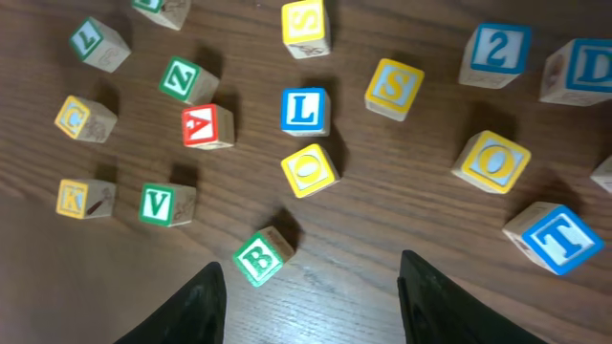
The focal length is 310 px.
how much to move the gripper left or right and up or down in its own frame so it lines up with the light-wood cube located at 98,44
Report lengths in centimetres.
18 to the left and 6 up
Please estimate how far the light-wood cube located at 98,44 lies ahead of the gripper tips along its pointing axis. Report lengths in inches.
8
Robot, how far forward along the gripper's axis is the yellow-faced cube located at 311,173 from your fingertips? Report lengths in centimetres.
12
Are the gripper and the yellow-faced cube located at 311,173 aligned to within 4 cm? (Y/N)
Y
